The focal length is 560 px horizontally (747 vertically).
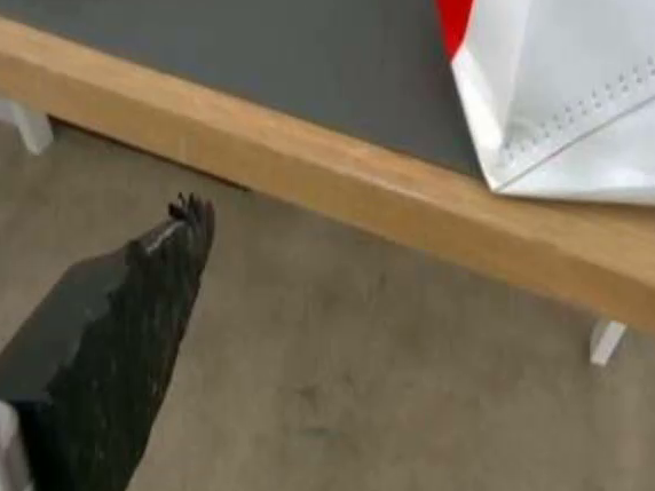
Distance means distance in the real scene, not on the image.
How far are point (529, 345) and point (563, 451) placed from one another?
17.9 centimetres

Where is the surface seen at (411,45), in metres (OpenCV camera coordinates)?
(0.043, -0.076, 0.277)

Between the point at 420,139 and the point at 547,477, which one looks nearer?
the point at 420,139

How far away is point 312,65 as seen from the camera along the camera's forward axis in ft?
0.866

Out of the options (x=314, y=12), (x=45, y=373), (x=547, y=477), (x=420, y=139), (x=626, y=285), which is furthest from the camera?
(x=547, y=477)

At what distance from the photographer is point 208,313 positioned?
1.147 meters

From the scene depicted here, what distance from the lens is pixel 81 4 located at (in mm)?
279

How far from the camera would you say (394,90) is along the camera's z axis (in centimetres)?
25.6

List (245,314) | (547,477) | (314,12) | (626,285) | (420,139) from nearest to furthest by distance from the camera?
(626,285)
(420,139)
(314,12)
(547,477)
(245,314)

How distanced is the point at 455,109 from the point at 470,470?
853 mm

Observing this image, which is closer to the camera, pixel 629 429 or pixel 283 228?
pixel 629 429

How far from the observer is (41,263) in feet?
3.896

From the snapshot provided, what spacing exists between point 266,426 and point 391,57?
830 mm

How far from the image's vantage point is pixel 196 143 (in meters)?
0.248

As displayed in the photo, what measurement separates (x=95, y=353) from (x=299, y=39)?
8.21 inches

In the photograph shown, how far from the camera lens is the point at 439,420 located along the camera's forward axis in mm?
1046

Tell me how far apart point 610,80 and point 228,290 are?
1037mm

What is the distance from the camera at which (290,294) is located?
1176mm

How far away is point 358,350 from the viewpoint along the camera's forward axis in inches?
43.97

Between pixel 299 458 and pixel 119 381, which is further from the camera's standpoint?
pixel 299 458

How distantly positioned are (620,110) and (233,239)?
1091mm

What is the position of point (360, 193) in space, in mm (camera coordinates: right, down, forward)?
(14, -16, 231)

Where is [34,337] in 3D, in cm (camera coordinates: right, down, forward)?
(-4.1, 1.0, 8.6)
